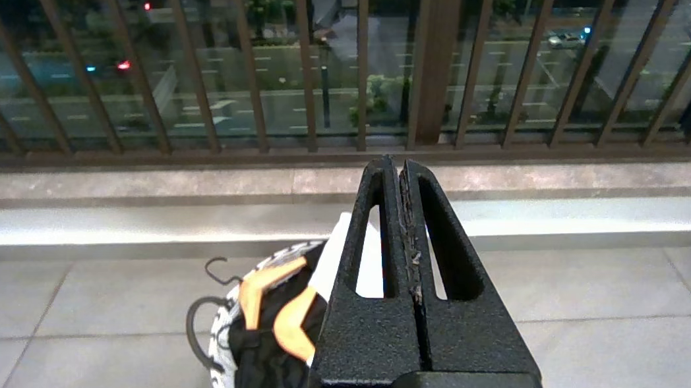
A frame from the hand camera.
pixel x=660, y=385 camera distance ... 996 millimetres
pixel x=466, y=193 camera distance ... 1087 millimetres
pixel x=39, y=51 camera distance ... 954 millimetres
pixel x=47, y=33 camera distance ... 923 millimetres
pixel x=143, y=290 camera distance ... 1220 millimetres
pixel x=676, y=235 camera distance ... 1221 millimetres
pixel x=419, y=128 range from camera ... 1075 millimetres
